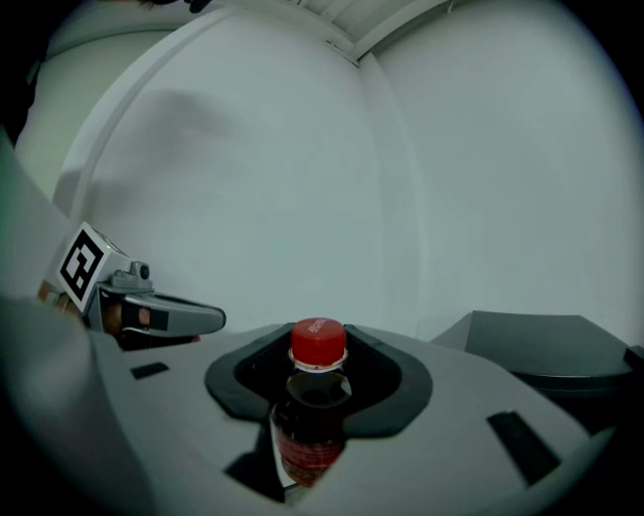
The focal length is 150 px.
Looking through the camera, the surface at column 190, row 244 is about 24.2cm away.
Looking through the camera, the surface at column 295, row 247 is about 37.5cm away.
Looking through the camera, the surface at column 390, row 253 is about 55.1cm away.
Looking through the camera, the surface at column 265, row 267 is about 32.9cm away.
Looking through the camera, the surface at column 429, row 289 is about 47.4cm away.
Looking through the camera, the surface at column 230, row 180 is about 28.9cm away.
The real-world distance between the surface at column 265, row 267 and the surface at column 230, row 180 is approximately 21.0cm.
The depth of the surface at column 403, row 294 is 49.6cm.
